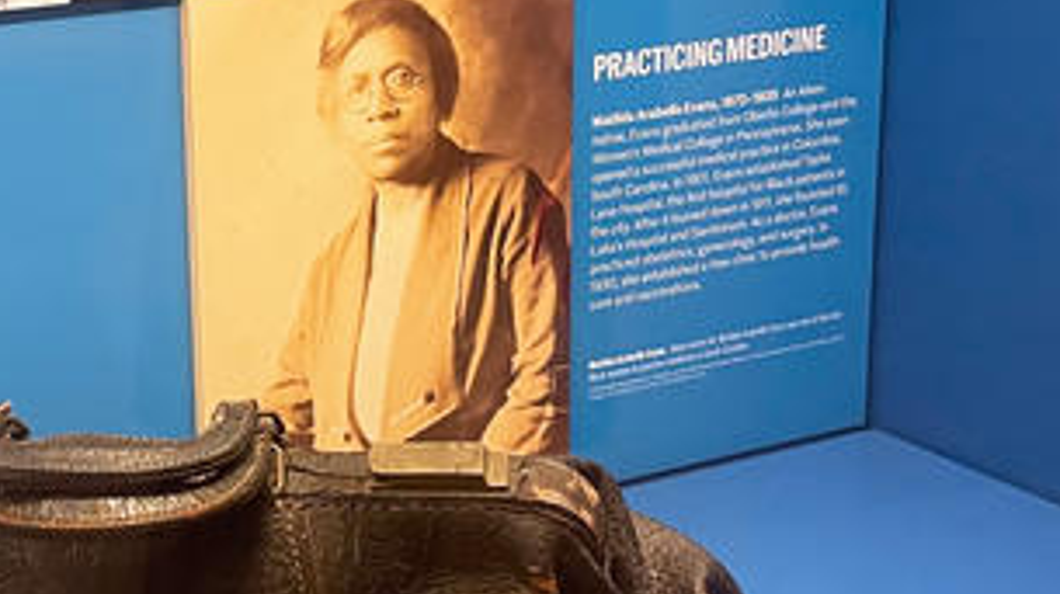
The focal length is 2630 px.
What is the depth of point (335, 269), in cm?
117.5
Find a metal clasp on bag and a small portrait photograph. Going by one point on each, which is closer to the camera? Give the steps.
Metal clasp on bag: pixel (443, 463), depth ≈ 90.2 cm
Small portrait photograph: pixel (387, 199), depth ≈ 118.0 cm
Comparison: 90.2 < 118.0
Closer: metal clasp on bag
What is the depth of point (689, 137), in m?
1.256
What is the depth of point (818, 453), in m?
1.337
